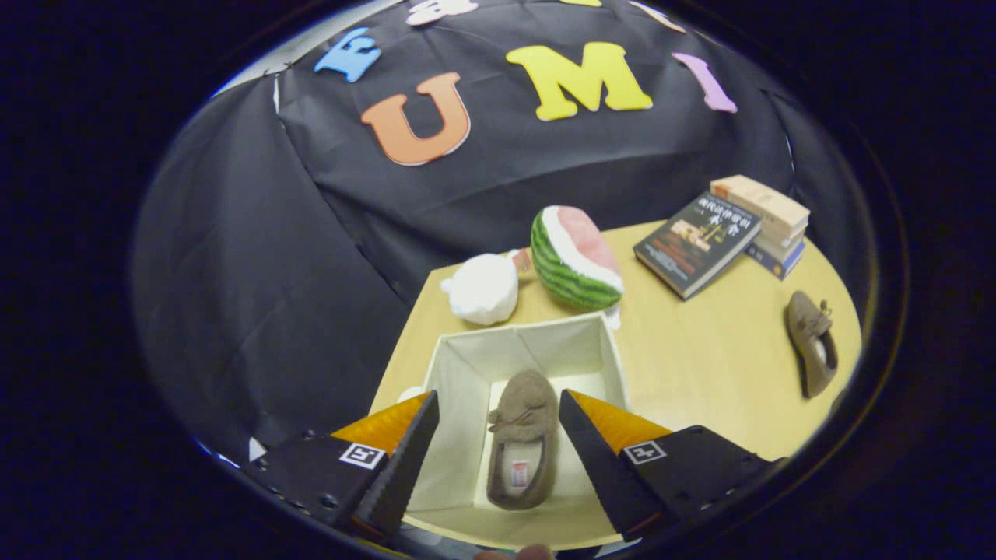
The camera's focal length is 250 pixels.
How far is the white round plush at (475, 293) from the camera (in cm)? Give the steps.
Physical size ≈ 14.3 cm
Opposite edges: (450, 304), (517, 277)
Size in the image = √((517 - 450)² + (304 - 277)²) = 72 px
Depth = focal length · physical size / size in the image = 250 · 14.3 / 72 = 49.7 cm
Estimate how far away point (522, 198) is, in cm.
69.2
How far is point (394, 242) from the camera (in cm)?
82.1
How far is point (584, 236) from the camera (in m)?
0.422
